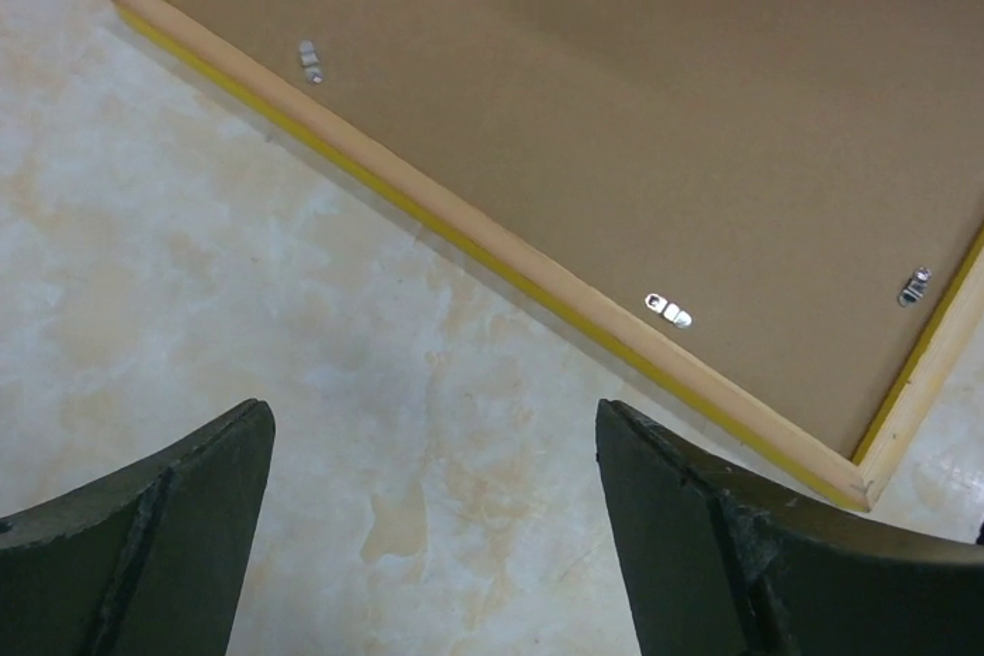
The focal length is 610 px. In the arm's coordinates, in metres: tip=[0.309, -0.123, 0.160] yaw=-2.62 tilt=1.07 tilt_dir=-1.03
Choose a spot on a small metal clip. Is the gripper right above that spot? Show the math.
Small metal clip: pixel (915, 286)
Going straight down, the gripper lands at: (440, 439)
Error right in the picture ≈ 0.232 m
Error up in the picture ≈ 0.074 m
Picture right, in the arm's axes = (cos(yaw), sin(yaw)) = (cos(-2.62), sin(-2.62)) = (-0.867, -0.498)
Picture up, in the arm's axes = (-sin(yaw), cos(yaw)) = (0.498, -0.867)
Move = error right × picture right + error up × picture up = 0.232 × (-0.867, -0.498) + 0.074 × (0.498, -0.867) = (-0.164, -0.180) m
Goal = tip + move = (0.309, -0.123) + (-0.164, -0.180) = (0.145, -0.303) m
Distance to move = √((-0.164)² + (-0.180)²) = 0.244 m
Lined up (within 0.02 m)? 0.244 ≥ 0.02, so no
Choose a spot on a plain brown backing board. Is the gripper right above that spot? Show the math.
Plain brown backing board: pixel (750, 154)
Going straight down, the gripper lands at: (440, 439)
Error right in the picture ≈ 0.159 m
Error up in the picture ≈ 0.145 m
Picture right, in the arm's axes = (cos(yaw), sin(yaw)) = (cos(-2.62), sin(-2.62)) = (-0.867, -0.498)
Picture up, in the arm's axes = (-sin(yaw), cos(yaw)) = (0.498, -0.867)
Move = error right × picture right + error up × picture up = 0.159 × (-0.867, -0.498) + 0.145 × (0.498, -0.867) = (-0.066, -0.205) m
Goal = tip + move = (0.309, -0.123) + (-0.066, -0.205) = (0.243, -0.328) m
Distance to move = √((-0.066)² + (-0.205)²) = 0.215 m
Lined up (within 0.02 m)? 0.215 ≥ 0.02, so no
